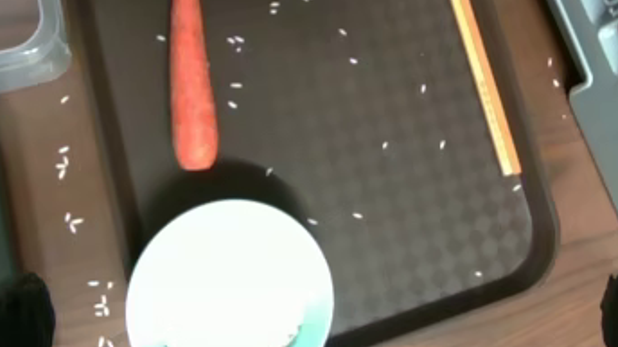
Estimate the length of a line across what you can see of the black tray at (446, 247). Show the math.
Physical size ≈ 29.9 cm
Edge pixels: (101, 121), (491, 8)
Size in the image = √((491 − 101)² + (121 − 8)²) = 406 px
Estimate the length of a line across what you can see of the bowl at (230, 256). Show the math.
Physical size ≈ 12.0 cm
Edge pixels: (126, 303), (333, 303)
Size in the image = 333 − 126 = 207 px
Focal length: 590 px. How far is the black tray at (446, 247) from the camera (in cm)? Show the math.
Distance = focal length × physical size ÷ size in the image = 590 × 29.9 ÷ 406 = 43.5 cm
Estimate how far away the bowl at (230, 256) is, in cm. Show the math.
Distance = focal length × physical size ÷ size in the image = 590 × 12.0 ÷ 207 = 34.2 cm
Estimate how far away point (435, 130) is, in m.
0.433
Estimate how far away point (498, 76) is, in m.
0.450
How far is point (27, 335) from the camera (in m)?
0.088
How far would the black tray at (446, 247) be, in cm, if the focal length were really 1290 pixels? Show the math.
Distance = focal length × physical size ÷ size in the image = 1290 × 29.9 ÷ 406 = 95.0 cm
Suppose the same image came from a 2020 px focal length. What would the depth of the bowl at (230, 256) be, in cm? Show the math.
Distance = focal length × physical size ÷ size in the image = 2020 × 12.0 ÷ 207 = 117.1 cm
